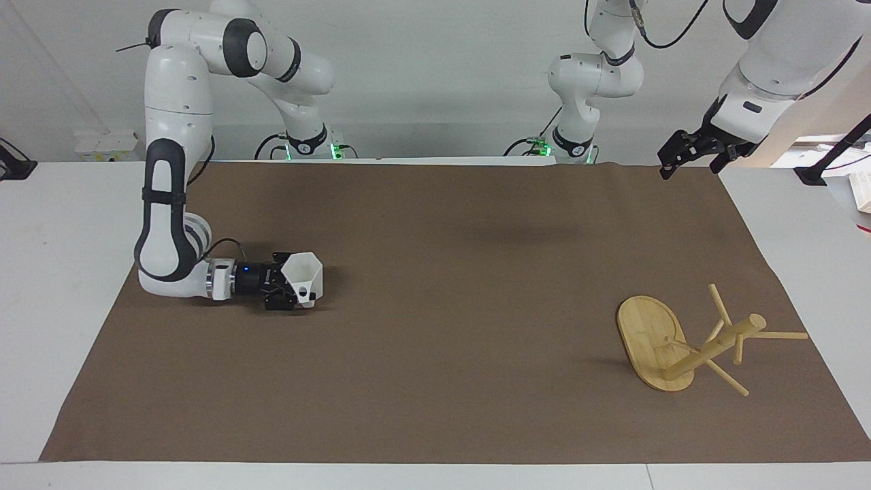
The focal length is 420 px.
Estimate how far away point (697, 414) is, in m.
0.840
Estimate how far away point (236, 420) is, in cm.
82.0
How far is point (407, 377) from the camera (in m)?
0.874
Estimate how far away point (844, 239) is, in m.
1.126
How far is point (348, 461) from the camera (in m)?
0.779
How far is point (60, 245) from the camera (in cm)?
104.6
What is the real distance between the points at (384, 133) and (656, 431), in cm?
156.7
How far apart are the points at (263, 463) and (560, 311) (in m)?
0.687
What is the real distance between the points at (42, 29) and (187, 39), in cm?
125.6
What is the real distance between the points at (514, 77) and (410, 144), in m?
0.556
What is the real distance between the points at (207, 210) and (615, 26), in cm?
113.3
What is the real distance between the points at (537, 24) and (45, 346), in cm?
171.1
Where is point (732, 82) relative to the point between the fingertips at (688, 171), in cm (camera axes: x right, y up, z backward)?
-5.2, 8.5, 18.0
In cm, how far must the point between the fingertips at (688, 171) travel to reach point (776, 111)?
20.9
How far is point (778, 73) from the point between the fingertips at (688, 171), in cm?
24.0
